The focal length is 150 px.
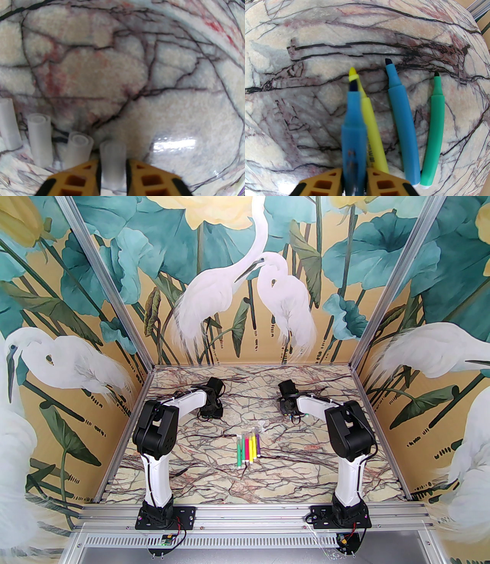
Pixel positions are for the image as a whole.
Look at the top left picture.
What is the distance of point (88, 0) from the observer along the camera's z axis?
6.6 cm

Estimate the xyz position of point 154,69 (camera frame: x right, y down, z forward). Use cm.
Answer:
(1.8, -1.5, 7.9)

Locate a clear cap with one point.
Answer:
[112,157]

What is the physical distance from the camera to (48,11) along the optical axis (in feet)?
0.218

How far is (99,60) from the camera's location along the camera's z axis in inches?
3.01

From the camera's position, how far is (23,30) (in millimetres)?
68

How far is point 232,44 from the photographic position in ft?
0.247

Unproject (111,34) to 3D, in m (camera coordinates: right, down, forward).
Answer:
(-0.005, -0.033, 0.073)

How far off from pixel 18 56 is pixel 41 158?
71mm

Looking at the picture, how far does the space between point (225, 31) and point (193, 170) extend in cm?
11.2

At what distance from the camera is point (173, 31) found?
73mm

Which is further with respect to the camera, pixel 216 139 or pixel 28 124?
pixel 216 139

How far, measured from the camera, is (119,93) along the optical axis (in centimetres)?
8.2

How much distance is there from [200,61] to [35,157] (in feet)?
0.419

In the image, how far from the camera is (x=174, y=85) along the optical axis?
3.22 inches

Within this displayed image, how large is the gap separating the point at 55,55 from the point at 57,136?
5.2cm

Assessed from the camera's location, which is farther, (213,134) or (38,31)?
(213,134)
